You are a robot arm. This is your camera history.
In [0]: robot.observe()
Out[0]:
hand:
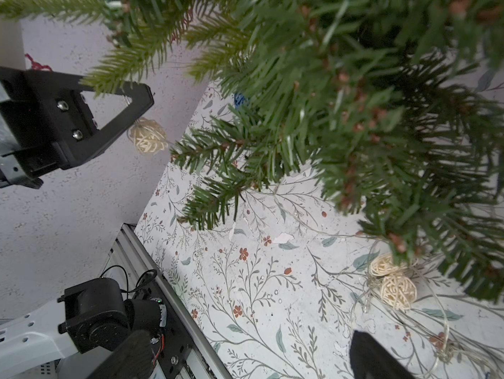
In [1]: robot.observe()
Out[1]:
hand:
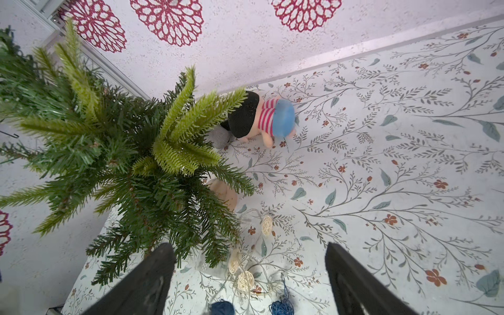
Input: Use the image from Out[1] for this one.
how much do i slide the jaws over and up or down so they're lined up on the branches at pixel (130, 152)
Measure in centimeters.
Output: 13.1 cm to the left, 0.4 cm up
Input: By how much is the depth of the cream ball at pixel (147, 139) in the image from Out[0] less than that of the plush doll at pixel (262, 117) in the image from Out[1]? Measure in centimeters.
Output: 21.1 cm
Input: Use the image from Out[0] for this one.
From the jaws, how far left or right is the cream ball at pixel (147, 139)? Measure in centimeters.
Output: 9.2 cm to the left
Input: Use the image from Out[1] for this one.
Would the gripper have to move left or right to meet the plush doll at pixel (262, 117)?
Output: right
